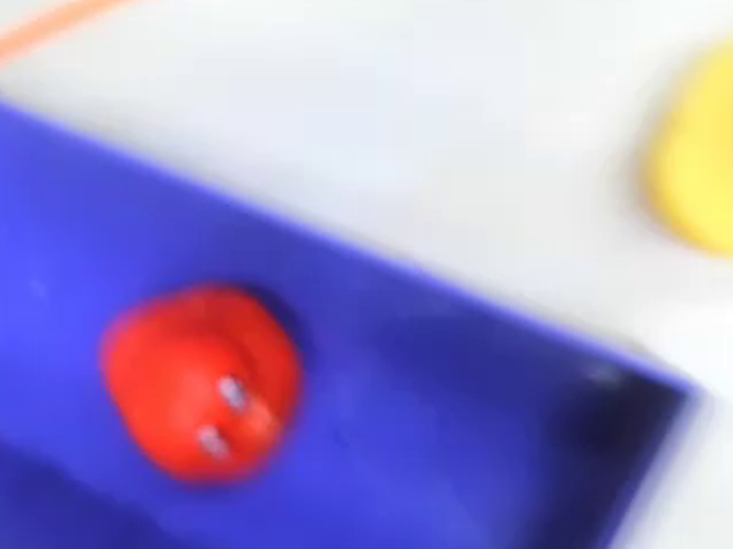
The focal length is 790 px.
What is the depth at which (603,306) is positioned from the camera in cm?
22.2

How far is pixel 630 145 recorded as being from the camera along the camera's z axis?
0.755 ft

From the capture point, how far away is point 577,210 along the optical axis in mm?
229

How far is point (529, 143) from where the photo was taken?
235mm

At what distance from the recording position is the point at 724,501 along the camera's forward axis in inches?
8.16

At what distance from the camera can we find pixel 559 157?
0.233m
